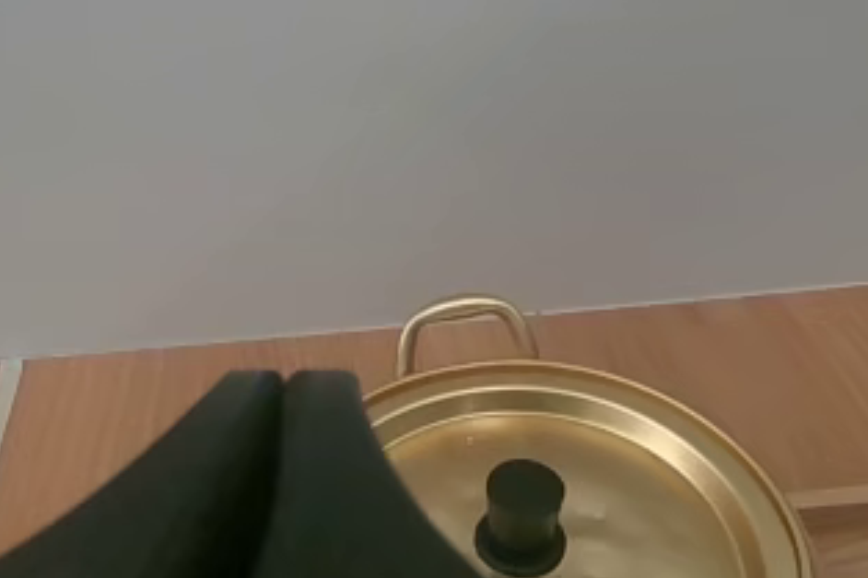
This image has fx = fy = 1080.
Q1. Let's figure out how wide the black knob is. Measure in cm. Just the number.
A1. 2.3

Q2. For this image, determine the depth of the black knob. Measure in cm. Just the number.
A2. 31.8

Q3. What's the span of the black knob along its longest direction in cm? Just the number.
A3. 3.4

Q4. How far off is the black knob @ (523, 543) from the lid @ (590, 493) in cm? Just the number.
A4. 3.7

Q5. Camera distance of the lid in cm? Just the number.
A5. 34.4

